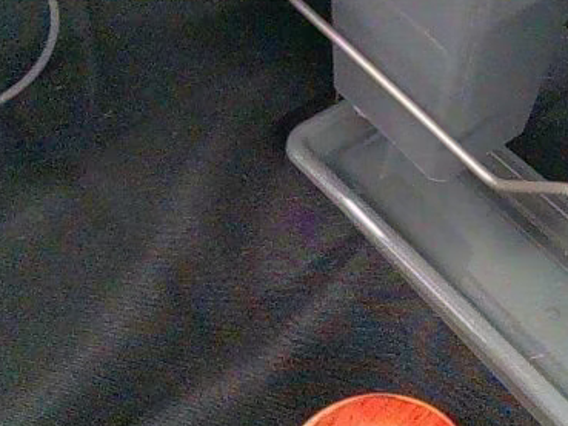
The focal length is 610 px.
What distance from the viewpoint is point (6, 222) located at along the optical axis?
0.253 meters

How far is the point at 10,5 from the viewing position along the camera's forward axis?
326 mm

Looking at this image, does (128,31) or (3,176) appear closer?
(3,176)

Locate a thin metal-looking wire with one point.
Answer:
(547,186)

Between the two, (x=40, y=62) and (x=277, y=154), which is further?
(x=40, y=62)

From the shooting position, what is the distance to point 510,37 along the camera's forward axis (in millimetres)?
157

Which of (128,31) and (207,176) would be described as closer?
(207,176)

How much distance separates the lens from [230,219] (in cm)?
24.4

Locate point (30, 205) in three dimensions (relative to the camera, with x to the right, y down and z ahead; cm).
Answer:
(-10.2, -0.2, 25.6)

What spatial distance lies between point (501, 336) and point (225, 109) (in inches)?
6.10

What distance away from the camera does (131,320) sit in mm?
224

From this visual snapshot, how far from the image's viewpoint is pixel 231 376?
8.21 inches

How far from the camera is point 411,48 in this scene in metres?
0.171

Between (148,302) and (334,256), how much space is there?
0.071m

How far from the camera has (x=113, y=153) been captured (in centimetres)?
26.8

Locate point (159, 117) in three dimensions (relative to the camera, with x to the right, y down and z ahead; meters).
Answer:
(-0.054, -0.041, 0.277)

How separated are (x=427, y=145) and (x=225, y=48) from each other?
14.6 cm

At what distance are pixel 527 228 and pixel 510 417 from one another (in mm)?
71
